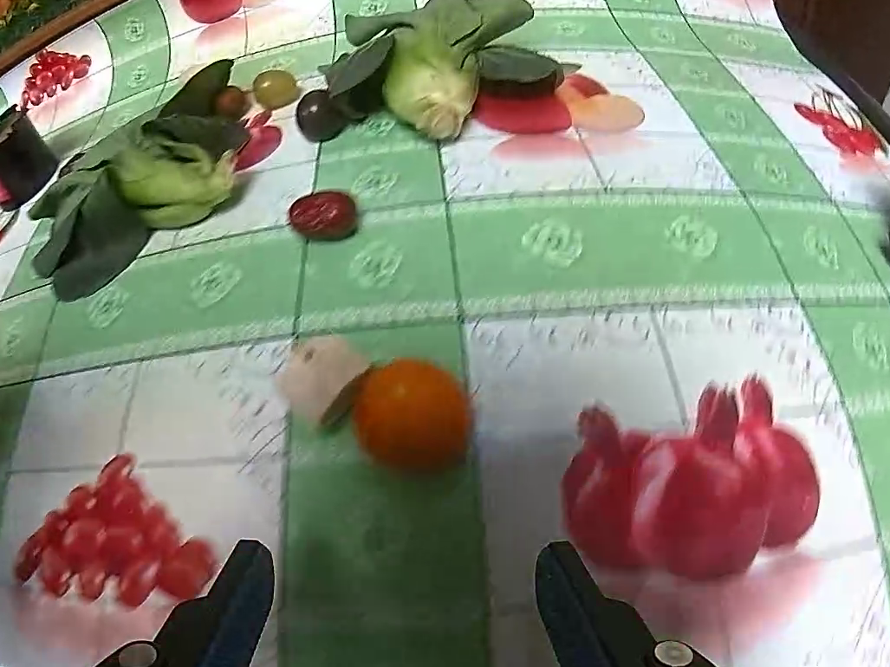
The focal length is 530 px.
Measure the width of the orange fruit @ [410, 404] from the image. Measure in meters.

around 0.032 metres

